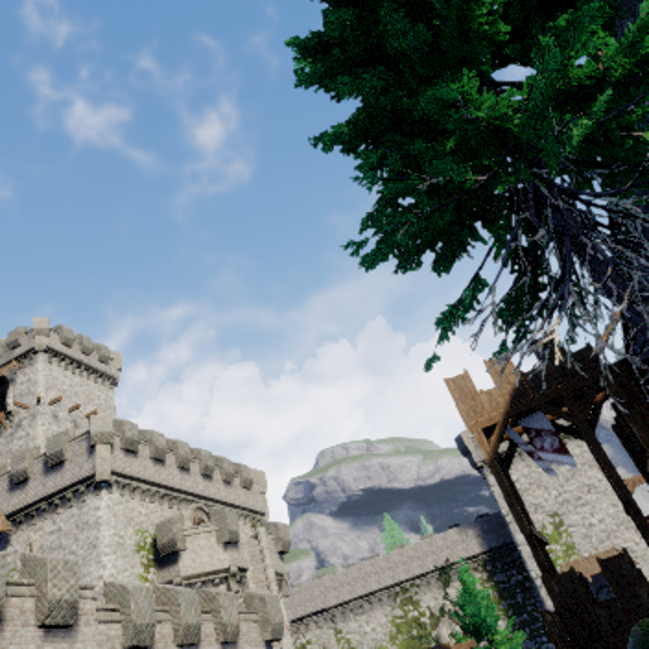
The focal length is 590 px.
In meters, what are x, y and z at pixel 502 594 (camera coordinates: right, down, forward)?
(14.92, 22.65, 58.94)

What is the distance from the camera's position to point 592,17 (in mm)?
5128

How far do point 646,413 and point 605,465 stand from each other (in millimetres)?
17305

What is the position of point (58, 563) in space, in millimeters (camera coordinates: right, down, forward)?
(-8751, 7500, 19860)

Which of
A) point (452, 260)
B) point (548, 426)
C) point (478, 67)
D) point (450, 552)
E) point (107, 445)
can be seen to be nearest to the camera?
point (478, 67)

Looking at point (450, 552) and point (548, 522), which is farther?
point (450, 552)

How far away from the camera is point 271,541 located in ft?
146

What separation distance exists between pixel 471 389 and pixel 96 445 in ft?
74.7

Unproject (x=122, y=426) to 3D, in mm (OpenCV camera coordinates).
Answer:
(-13322, 6310, 38774)

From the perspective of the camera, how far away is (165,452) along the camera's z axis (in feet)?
137

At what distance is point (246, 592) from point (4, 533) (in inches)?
683

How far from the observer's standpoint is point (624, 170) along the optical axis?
7007mm

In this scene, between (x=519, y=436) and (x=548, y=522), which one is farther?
(x=548, y=522)

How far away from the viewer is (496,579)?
195ft

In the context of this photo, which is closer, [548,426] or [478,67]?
[478,67]

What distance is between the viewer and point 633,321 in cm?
696

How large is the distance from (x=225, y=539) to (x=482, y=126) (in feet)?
118

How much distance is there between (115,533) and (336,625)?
34838mm

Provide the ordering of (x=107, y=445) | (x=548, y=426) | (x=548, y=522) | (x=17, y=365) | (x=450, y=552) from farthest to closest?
(x=450, y=552), (x=548, y=522), (x=17, y=365), (x=107, y=445), (x=548, y=426)

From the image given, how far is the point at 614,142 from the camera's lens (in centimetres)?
641

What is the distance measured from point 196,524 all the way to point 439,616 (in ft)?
92.3

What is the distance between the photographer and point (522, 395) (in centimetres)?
2675

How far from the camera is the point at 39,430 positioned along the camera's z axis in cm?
4767
